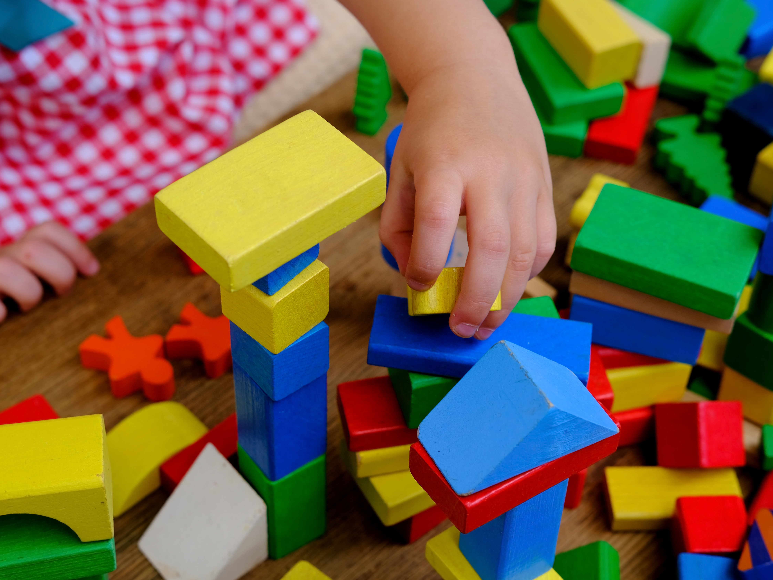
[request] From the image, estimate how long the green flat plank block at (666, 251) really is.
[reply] Around 2.5 inches long.
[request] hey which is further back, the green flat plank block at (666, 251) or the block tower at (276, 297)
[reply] The green flat plank block.
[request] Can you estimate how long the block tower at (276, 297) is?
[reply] It's 5.0 inches long.
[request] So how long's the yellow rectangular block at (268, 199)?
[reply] Best guess, 2.4 inches.
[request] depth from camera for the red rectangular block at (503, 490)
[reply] 14.1 inches, roughly.
